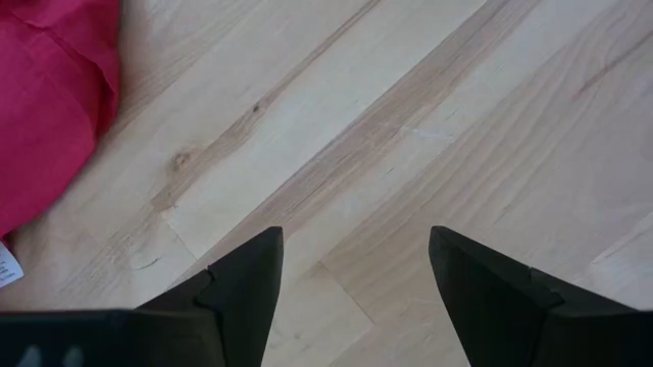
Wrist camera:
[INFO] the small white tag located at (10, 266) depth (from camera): 0.210 metres.
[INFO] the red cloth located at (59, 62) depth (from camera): 0.178 metres.
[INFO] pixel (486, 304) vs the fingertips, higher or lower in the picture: Lower.
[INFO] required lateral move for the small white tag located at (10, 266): Left.
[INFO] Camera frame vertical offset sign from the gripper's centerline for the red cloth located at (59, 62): Up.
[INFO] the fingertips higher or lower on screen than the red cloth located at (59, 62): Lower.
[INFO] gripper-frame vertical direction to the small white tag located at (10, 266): Down.
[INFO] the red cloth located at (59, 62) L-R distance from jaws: 0.157 metres left.
